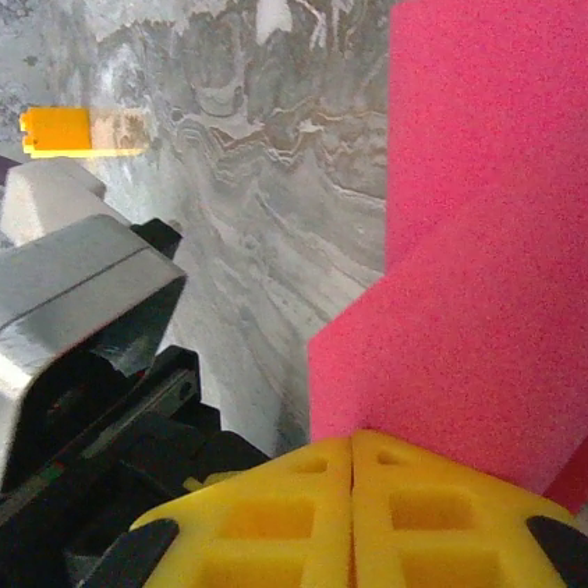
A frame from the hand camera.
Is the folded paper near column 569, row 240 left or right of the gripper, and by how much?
right by 2.4 cm

